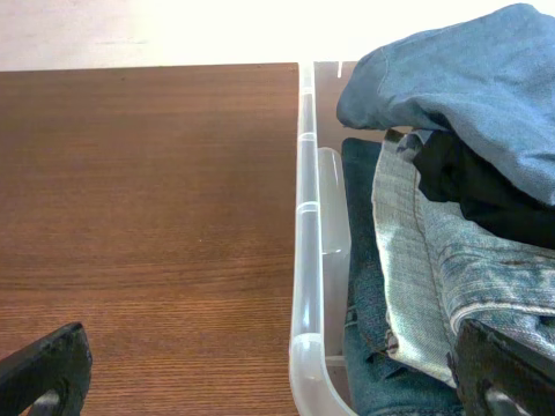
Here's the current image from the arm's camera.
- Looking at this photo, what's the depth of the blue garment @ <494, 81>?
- It's about 7.6 in away.
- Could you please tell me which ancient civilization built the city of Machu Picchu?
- The Inca civilization
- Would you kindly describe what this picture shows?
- The picture shows a clear plastic container holding blue denim and other fabric items on a brown wood-grain surface, with dark gripper fingers at the lower corners.
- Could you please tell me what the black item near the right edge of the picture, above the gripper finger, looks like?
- It looks like a piece of black fabric.
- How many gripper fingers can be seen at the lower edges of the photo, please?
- Two gripper fingers can be seen.
